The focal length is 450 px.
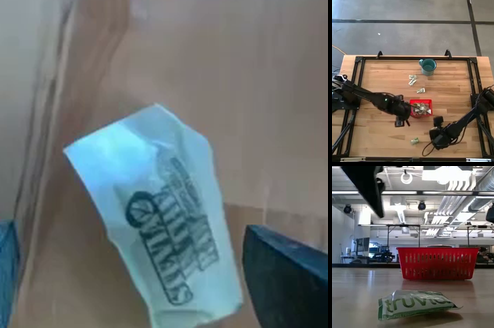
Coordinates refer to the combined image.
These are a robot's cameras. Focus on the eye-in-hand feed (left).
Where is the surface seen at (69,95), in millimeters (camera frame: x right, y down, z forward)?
(-23, -16, 106)

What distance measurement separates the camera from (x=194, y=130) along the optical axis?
0.116 metres

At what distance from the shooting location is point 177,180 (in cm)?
11.2

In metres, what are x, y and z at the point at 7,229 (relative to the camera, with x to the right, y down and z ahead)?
(-0.036, 0.015, 0.100)

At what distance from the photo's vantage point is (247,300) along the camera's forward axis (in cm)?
13.0

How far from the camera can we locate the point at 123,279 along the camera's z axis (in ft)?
0.378

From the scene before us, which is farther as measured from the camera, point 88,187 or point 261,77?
point 261,77

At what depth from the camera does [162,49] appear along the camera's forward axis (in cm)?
11.3

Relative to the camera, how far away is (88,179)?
99 mm

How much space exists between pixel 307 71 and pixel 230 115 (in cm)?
2.5

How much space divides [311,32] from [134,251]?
0.075 meters

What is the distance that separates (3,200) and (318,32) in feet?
0.306

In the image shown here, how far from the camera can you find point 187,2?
11.5 centimetres

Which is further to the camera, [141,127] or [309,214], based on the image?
[309,214]

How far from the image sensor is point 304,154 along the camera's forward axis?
13.1cm

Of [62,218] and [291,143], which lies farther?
[291,143]
